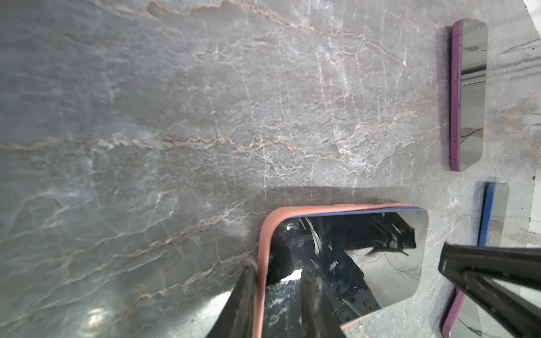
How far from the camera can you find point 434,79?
7.20 inches

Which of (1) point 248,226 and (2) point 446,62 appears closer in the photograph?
(1) point 248,226

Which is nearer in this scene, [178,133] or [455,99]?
[178,133]

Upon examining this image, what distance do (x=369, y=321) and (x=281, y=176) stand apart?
5.81 inches

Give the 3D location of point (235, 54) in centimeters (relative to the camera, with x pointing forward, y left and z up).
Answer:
(9.0, 1.9, 5.0)

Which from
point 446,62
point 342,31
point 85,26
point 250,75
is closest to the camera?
point 85,26

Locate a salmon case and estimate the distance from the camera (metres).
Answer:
(264, 248), 0.091 metres

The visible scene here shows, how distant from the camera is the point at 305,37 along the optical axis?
0.356 ft

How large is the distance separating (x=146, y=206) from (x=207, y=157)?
0.031m

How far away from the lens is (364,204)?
0.145m

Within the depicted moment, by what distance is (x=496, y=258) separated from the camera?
0.401 ft

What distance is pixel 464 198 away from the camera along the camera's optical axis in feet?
0.789

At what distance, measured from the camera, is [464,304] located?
239 millimetres

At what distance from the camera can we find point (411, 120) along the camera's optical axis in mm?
168

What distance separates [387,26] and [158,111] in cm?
16.8

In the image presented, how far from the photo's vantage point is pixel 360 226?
119 mm

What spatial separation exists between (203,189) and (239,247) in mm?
35

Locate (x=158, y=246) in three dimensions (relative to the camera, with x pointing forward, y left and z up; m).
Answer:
(0.080, 0.050, -0.032)
